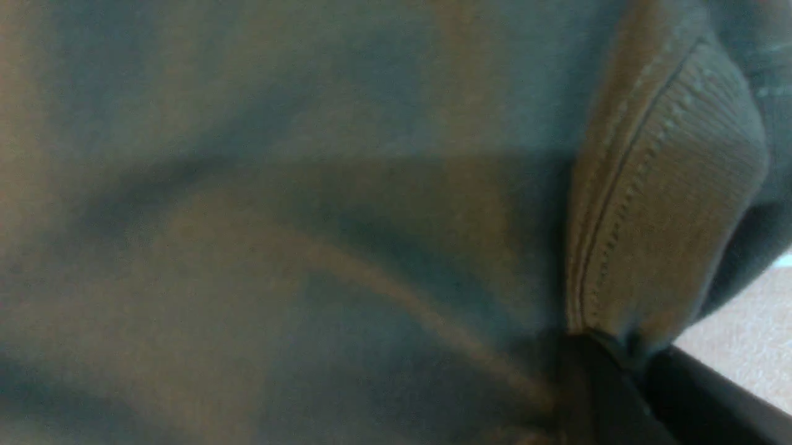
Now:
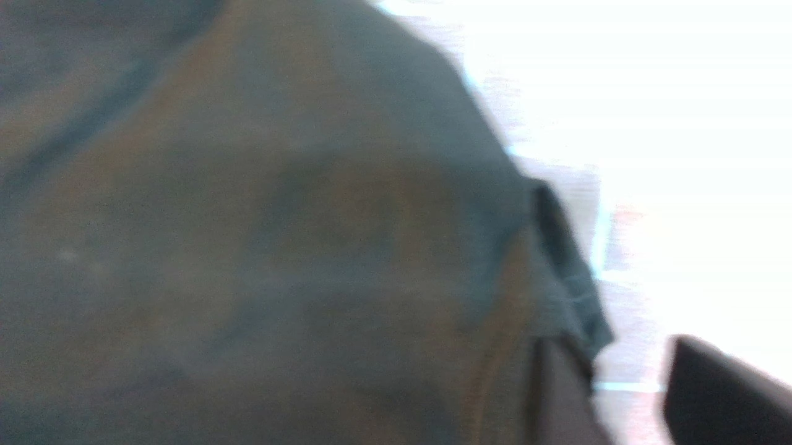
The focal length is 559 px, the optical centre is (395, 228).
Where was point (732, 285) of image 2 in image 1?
out of view
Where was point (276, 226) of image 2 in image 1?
[156, 225]
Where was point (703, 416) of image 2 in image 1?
on the gripper
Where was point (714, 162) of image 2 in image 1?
out of view
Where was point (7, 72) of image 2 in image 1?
out of view
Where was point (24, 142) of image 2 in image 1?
out of view
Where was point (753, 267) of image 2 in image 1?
out of view
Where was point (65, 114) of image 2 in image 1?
out of view
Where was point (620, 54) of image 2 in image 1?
out of view
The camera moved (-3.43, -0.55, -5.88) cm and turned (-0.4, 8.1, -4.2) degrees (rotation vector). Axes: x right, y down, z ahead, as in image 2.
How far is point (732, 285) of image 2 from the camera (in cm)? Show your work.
Match in image 1: out of view, so can't triangulate
Estimated depth ≈ 18.6 cm
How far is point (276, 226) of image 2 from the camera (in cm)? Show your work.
Match in image 1: (156, 225)
Lens distortion: small
With the camera's turn undone = (156, 225) rotated by (0.4, -8.1, 4.2) degrees = (57, 199)
Parallax in x = 57 - 276 = -219 px
Pixels from centre = 57 - 395 = -338 px
Depth = (focal length · move right - pixels from centre · move ahead) / parallax = (559 · (-3.43) - (-338) · (-5.88)) / (-219) = (-1917.37 - 1987.44) / (-219) = -3904.81 / (-219) = 17.8 cm
